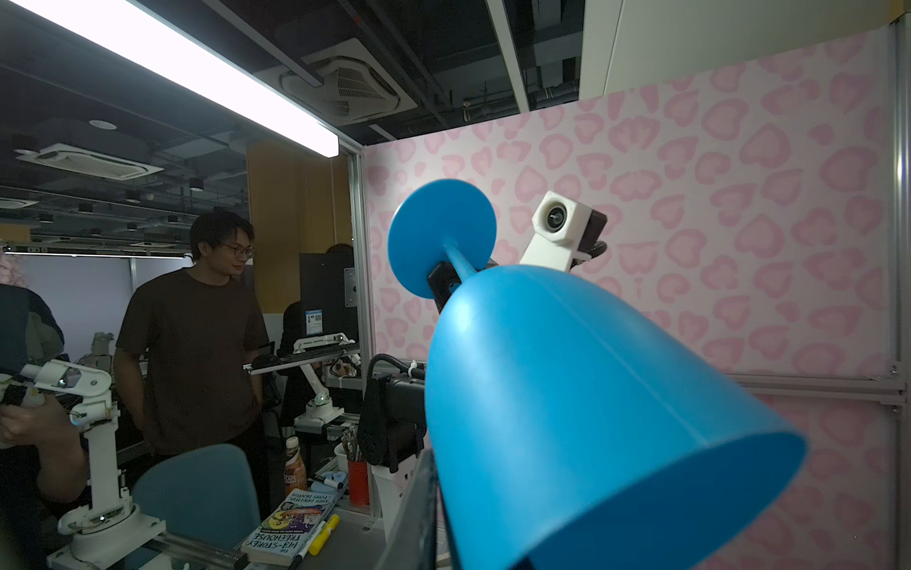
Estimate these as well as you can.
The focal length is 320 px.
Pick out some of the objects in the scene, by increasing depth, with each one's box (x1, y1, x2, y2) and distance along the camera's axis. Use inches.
1. fluorescent ceiling light: [11, 0, 339, 158], 14.9 in
2. orange bottle: [284, 437, 308, 494], 36.2 in
3. blue chair: [126, 444, 261, 570], 46.4 in

